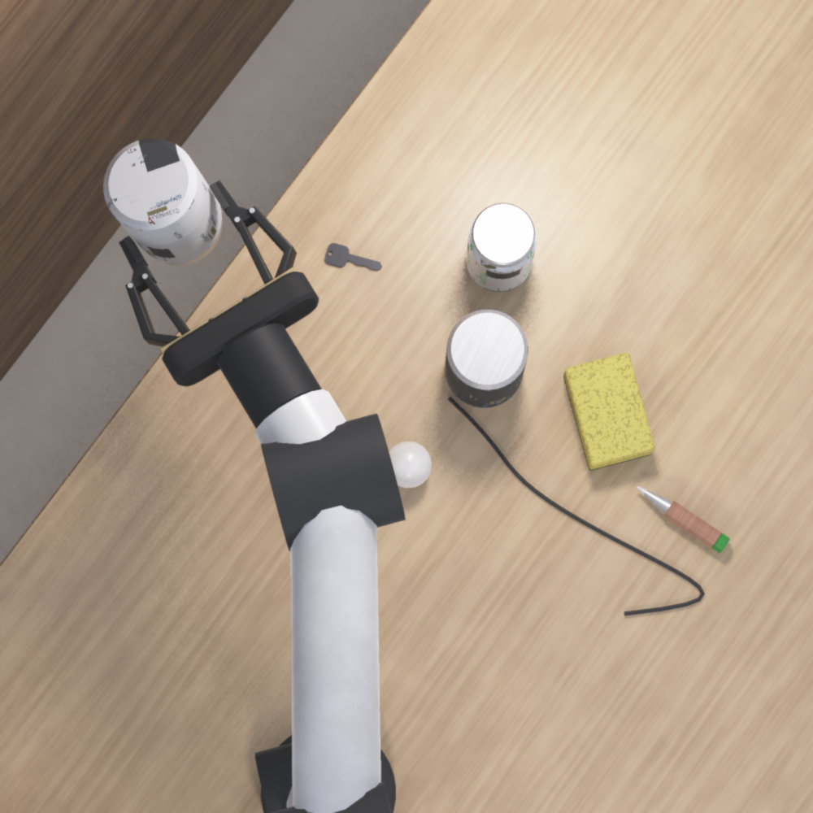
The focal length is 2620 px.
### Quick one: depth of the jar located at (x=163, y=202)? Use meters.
2.22

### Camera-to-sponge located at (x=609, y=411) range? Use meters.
2.44

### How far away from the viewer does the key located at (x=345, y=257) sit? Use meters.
2.49

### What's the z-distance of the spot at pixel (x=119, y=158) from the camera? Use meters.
2.23

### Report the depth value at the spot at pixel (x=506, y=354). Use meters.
2.37

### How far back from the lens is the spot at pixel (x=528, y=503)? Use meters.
2.46

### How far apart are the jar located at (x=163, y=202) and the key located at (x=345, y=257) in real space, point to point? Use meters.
0.31

